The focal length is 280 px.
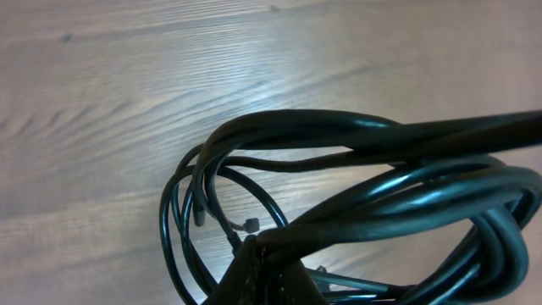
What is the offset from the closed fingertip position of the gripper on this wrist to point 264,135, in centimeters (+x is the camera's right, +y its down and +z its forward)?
(-0.2, -4.0, 0.6)

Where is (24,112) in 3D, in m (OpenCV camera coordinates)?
(-0.306, -0.051, 0.337)

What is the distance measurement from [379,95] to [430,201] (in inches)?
15.15

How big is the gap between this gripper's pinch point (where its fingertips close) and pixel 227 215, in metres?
0.303

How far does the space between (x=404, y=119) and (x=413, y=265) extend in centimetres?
23.9

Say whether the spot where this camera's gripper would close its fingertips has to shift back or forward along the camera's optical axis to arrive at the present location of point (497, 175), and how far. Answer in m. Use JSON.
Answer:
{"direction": "back", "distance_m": 0.018}

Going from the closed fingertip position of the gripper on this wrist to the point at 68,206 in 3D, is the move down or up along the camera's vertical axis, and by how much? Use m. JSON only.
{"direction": "down", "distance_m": 0.034}

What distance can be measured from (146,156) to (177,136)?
0.048 metres

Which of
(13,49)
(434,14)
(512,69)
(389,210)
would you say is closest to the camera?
(389,210)

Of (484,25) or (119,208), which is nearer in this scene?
(119,208)

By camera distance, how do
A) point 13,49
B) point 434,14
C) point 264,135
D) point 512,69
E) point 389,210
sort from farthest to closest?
point 512,69 > point 434,14 > point 13,49 > point 264,135 > point 389,210

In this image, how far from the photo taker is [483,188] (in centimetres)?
7.6

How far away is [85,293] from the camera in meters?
0.356

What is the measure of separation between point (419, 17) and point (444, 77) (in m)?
0.105

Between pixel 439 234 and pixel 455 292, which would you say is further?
pixel 439 234

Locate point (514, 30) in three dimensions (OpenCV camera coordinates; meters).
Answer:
(0.421, -0.213, 0.473)

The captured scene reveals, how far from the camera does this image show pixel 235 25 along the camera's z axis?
383 millimetres

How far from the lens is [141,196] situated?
365 mm

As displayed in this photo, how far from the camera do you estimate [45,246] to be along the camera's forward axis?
0.345 meters

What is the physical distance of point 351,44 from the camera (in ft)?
1.364

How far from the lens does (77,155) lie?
1.146 ft

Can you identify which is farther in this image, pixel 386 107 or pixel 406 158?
pixel 386 107

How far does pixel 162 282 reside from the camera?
373 mm

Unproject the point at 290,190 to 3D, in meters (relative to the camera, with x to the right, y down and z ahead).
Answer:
(0.028, 0.054, 0.403)

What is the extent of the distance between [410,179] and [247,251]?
0.054 metres

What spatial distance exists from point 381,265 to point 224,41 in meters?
0.414

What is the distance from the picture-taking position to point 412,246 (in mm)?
445
